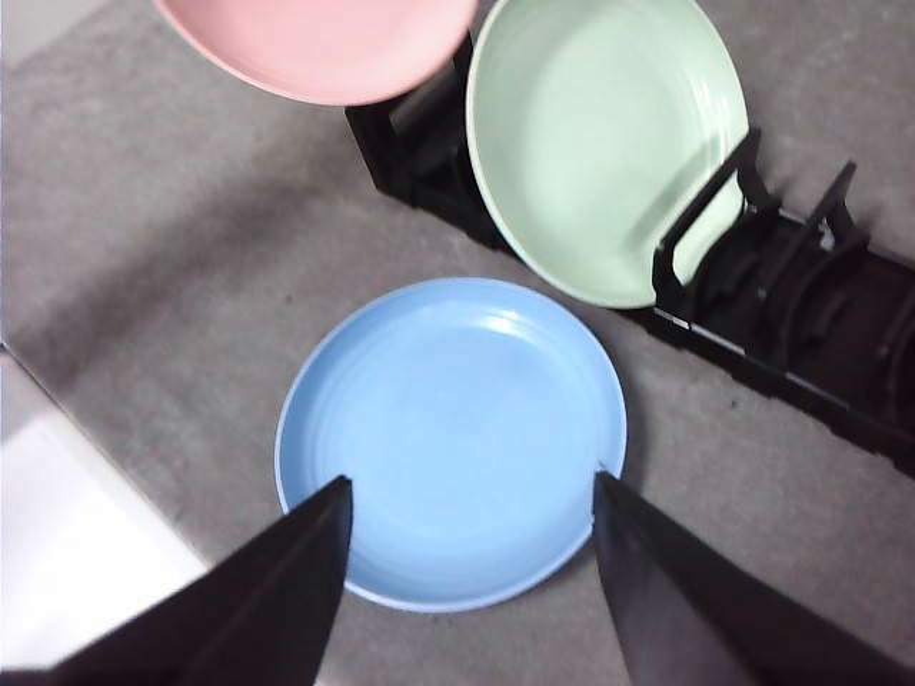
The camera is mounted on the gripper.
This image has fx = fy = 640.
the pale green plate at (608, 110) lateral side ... right
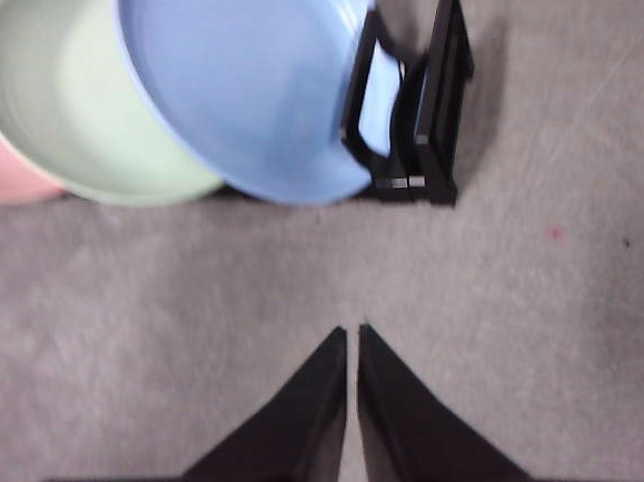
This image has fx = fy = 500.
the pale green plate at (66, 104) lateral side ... left
